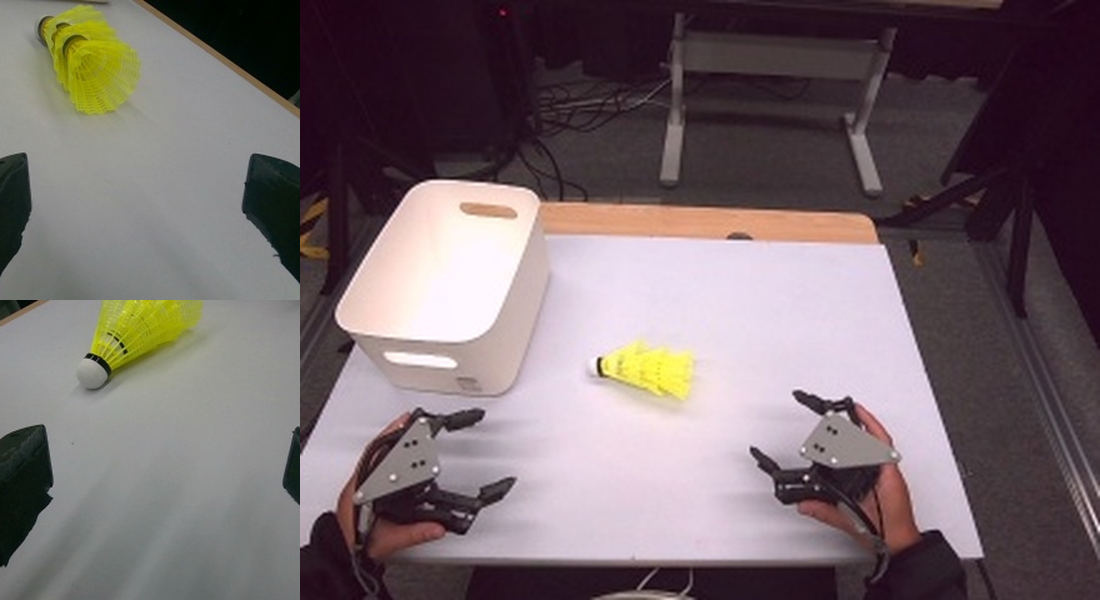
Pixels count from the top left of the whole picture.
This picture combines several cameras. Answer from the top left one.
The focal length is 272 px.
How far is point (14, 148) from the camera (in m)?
0.182
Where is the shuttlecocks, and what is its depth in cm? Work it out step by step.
Position in the image: (91, 59)
Edges: (57, 79), (119, 39)
Apparent span = √((119 - 57)² + (79 - 39)²) = 74 px
Actual span ≈ 6.1 cm
Depth = focal length · actual span / apparent span = 272 · 6.1 / 74 = 22.4 cm
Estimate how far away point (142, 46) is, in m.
0.367
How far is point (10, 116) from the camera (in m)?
0.200
